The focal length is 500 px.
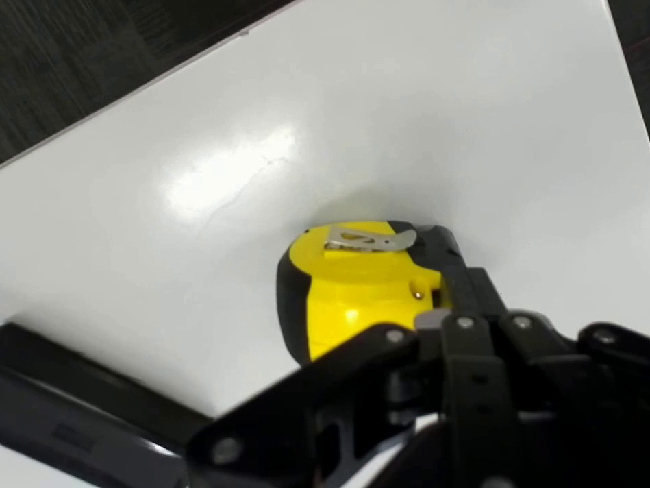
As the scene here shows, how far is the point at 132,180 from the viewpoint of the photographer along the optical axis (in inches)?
9.42

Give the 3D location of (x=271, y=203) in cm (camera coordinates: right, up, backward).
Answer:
(-2.5, 1.9, -23.9)

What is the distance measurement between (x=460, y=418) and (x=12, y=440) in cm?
25.7

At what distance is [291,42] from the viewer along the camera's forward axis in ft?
0.69

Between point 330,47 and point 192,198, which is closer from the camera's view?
point 330,47

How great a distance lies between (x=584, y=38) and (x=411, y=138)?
0.272 ft

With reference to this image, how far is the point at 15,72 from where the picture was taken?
1275 mm

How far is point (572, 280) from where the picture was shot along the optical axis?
0.796 ft

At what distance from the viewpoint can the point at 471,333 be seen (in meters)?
0.12

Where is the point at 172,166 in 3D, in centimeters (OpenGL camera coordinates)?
(-6.9, 3.5, -23.6)

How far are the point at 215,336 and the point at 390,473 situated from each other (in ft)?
0.64

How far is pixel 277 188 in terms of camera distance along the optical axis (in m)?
0.24

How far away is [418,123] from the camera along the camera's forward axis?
8.68 inches

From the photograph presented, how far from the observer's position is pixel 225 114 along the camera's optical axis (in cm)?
22.5

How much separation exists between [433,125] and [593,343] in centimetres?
13.3

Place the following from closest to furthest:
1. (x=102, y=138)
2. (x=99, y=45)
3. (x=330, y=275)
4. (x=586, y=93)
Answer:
(x=330, y=275) → (x=586, y=93) → (x=102, y=138) → (x=99, y=45)

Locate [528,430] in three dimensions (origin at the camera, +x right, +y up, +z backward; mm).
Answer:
(36, -33, -87)

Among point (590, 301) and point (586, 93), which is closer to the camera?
point (586, 93)

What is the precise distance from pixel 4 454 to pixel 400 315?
0.883 ft

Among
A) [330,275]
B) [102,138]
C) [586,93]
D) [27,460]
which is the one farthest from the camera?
[27,460]

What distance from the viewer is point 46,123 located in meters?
1.32

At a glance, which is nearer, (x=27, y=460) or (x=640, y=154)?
(x=640, y=154)

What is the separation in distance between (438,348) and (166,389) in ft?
0.66
